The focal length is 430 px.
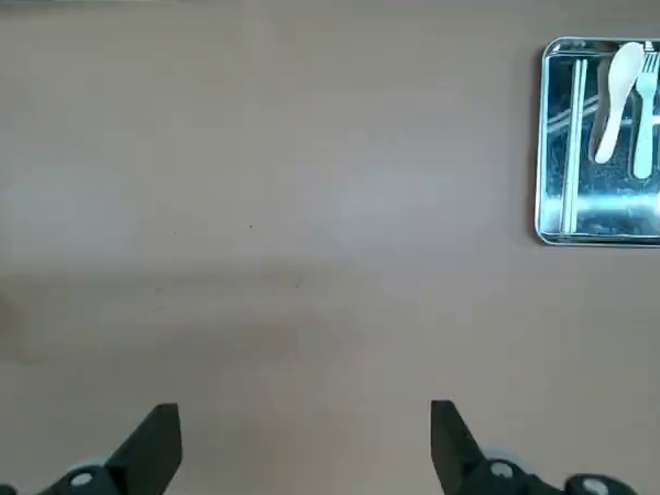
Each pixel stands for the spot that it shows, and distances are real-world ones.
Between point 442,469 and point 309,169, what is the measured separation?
0.470 m

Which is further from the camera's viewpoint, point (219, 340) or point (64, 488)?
point (219, 340)

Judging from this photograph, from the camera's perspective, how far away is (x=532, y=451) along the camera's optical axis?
22.53 inches

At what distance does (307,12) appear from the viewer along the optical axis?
0.554 meters

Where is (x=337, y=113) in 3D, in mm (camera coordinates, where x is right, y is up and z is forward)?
(9, 175, 559)

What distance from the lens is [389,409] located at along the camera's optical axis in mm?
574

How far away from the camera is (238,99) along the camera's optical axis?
0.560 metres

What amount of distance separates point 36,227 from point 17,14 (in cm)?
27.5

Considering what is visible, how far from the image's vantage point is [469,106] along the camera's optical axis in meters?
0.555

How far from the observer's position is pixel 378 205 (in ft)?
1.847

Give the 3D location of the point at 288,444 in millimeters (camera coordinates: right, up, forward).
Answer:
(-57, -271, 578)

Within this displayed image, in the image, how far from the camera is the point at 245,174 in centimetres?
56.4

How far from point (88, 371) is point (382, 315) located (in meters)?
0.409

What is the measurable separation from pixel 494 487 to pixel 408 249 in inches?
19.02

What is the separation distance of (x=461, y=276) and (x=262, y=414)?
32.7 centimetres

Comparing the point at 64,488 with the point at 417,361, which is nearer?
the point at 64,488

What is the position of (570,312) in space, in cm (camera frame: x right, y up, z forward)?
(32.2, -8.8, 56.4)

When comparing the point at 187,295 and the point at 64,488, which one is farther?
the point at 187,295

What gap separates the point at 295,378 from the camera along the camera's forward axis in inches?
22.60

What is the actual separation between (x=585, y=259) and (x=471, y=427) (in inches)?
10.77

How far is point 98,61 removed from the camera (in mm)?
560
